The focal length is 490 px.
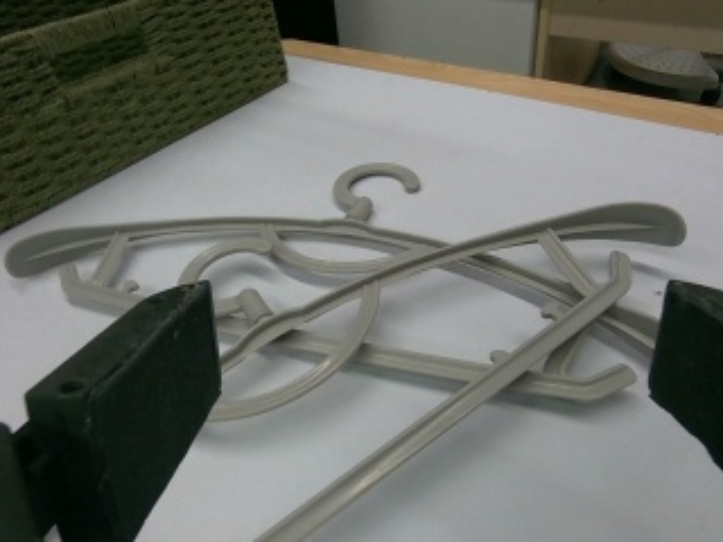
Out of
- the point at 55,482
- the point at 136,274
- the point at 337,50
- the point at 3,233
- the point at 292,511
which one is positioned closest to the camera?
the point at 55,482

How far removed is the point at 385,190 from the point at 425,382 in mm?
173

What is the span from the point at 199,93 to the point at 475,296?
0.349 m

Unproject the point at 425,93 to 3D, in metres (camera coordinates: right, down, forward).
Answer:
(0.065, -0.178, 0.488)

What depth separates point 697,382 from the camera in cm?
8.0

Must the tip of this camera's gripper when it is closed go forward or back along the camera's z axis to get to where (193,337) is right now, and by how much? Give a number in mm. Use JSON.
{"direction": "back", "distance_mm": 26}

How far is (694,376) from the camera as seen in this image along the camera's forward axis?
3.19 inches

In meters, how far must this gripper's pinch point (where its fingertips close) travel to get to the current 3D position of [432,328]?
0.155

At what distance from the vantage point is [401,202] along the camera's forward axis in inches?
13.92

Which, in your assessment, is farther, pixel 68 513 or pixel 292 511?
pixel 292 511

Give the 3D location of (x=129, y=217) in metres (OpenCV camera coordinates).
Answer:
(-0.176, -0.040, 0.383)

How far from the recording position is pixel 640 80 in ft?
5.132

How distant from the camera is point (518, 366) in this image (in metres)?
0.226

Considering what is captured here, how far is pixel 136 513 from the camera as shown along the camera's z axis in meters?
0.069

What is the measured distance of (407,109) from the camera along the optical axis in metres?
0.464

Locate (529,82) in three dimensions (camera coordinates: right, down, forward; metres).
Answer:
(0.180, -0.201, 0.512)

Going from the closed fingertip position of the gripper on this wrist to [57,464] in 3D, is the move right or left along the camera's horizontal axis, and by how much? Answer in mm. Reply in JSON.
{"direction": "left", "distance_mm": 53}

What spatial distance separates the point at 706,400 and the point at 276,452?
0.183 metres

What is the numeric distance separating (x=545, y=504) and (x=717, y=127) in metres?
0.374

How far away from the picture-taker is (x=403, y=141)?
421 mm

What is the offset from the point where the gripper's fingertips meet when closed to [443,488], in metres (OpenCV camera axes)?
(0.019, 0.081, 0.088)

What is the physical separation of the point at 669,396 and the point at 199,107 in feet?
1.585

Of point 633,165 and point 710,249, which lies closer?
point 710,249

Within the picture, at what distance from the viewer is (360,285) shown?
0.286 m

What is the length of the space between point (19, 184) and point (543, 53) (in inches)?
53.92

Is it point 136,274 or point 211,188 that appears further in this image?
point 211,188

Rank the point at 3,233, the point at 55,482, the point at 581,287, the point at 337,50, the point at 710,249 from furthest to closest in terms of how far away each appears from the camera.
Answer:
the point at 337,50 → the point at 3,233 → the point at 710,249 → the point at 581,287 → the point at 55,482
